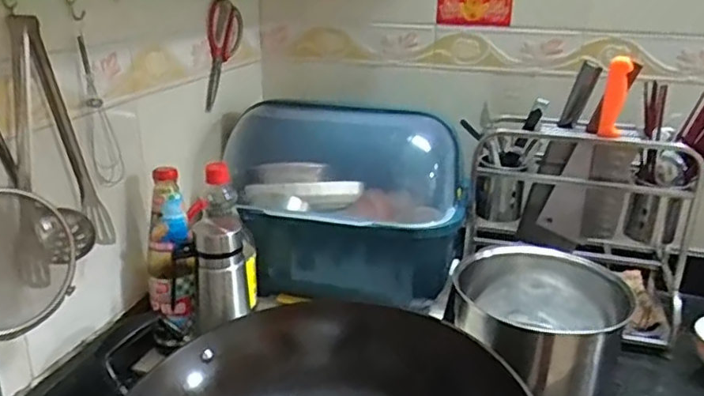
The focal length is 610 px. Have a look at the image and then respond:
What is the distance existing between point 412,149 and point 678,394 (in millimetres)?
508

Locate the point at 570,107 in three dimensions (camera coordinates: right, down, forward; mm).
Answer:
(361, -150, 1013)

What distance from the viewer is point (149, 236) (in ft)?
2.788

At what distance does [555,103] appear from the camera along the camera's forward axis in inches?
40.31

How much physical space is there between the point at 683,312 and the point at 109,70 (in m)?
0.903

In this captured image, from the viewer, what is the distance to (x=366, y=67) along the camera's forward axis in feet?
3.911

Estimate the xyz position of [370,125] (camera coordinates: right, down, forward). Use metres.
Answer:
(0.029, -0.118, 0.993)

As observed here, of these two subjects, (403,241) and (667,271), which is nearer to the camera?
(403,241)

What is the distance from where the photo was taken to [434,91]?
43.57 inches

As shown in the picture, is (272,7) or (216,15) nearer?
(216,15)

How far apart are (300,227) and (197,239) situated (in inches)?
7.11

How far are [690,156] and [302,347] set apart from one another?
61.1cm

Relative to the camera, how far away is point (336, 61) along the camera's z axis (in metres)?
1.211

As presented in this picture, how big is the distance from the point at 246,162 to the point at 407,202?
297 mm

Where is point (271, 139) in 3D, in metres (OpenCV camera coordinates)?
(-0.140, -0.102, 1.068)

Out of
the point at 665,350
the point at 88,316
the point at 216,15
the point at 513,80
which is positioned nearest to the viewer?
the point at 88,316

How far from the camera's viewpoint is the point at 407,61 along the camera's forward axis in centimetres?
113.6

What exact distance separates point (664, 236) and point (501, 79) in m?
0.394

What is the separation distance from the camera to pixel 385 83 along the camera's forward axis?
3.866 ft

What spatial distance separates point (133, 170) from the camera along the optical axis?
86.9cm

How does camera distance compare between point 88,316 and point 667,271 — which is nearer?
point 88,316

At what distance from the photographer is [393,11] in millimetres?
1104

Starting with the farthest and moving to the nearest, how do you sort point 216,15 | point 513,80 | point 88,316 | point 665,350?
point 513,80, point 216,15, point 665,350, point 88,316
